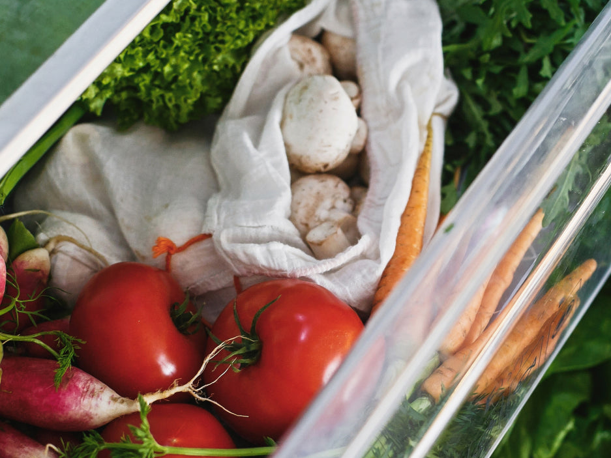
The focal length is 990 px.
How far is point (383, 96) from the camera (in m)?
0.56
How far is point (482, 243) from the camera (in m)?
0.43
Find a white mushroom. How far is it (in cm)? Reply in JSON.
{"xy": [317, 124], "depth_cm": 53.2}
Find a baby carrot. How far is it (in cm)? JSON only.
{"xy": [408, 226], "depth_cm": 53.5}
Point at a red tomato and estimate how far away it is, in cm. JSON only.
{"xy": [281, 355], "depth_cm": 45.4}
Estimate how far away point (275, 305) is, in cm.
46.3
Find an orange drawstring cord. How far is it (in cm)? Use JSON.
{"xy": [173, 247], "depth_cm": 51.7}
